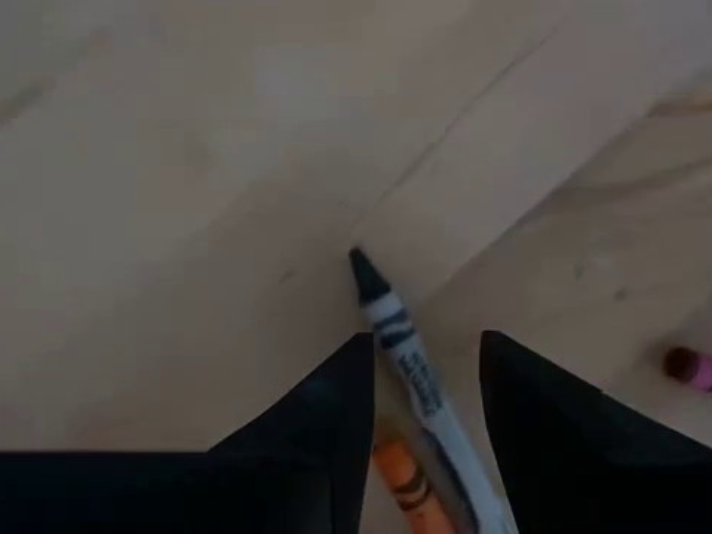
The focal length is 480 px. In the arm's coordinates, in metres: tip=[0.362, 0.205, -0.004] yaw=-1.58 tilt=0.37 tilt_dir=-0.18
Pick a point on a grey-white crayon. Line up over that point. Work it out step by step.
Grey-white crayon: at (411, 373)
Going straight down, the gripper lands at: (424, 351)
Gap right in the picture ≈ -0.003 m
Gap up in the picture ≈ -0.005 m
Picture right, in the arm's axes = (cos(yaw), sin(yaw)) = (cos(-1.58), sin(-1.58)) = (-0.009, -1.000)
Picture up, in the arm's axes = (-sin(yaw), cos(yaw)) = (1.000, -0.009)
Move = gap right × picture right + gap up × picture up = -0.003 × (-0.009, -1.000) + (-0.005) × (1.000, -0.009) = (-0.005, 0.003) m
Goal = tip + move = (0.362, 0.205) + (-0.005, 0.003) = (0.357, 0.208) m
Distance to move = √((-0.005)² + 0.003²) = 0.006 m
Lined up to begin with (within 0.02 m)? 0.006 < 0.02, so yes
